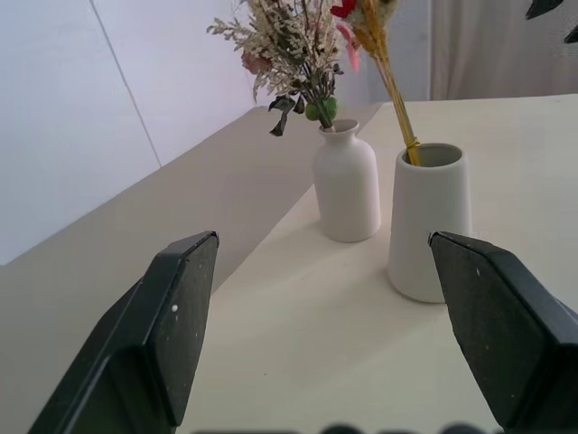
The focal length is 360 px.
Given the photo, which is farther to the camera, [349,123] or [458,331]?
[349,123]

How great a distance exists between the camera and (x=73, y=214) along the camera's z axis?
0.667 metres

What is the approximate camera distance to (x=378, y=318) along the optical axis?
33.6 centimetres

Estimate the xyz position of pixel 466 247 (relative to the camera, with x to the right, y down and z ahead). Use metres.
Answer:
(0.042, 0.007, 0.084)

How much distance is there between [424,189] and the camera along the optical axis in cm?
28.1

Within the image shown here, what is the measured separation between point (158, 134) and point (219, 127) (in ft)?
0.652

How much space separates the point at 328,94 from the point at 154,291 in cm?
35.5

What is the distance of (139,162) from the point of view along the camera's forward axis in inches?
30.12

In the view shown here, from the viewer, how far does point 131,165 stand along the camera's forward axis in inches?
29.54

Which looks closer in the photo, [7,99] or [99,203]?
[7,99]

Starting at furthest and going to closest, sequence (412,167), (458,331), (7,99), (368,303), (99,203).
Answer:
(99,203)
(7,99)
(368,303)
(412,167)
(458,331)

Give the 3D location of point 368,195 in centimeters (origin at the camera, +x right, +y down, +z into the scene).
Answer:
(9.2, -2.7, 41.6)

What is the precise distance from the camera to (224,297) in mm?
409

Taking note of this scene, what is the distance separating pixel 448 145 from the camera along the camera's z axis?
300 millimetres

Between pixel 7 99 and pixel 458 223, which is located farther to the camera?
pixel 7 99

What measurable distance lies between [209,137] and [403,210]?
0.708 m

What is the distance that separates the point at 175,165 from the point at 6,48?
345 mm

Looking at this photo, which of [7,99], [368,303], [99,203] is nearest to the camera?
[368,303]

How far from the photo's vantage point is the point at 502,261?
7.4 cm

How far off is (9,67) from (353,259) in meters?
0.610

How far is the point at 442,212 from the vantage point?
0.942ft

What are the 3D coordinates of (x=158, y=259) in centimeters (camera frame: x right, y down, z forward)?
(-2.8, 0.9, 7.6)

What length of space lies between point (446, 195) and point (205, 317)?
0.242 metres
